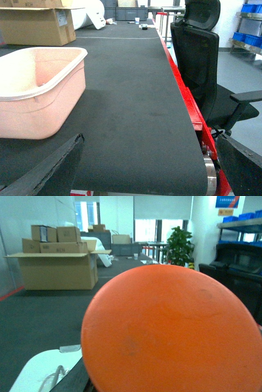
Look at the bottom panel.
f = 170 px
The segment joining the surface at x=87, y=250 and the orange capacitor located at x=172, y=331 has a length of 128.3 cm.
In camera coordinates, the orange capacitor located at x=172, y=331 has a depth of 6.3 cm.
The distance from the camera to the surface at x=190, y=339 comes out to 6.2 cm.
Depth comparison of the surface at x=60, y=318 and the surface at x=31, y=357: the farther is the surface at x=60, y=318.
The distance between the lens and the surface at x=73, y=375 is 6.7 cm.
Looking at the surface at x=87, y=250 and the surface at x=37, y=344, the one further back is the surface at x=87, y=250.
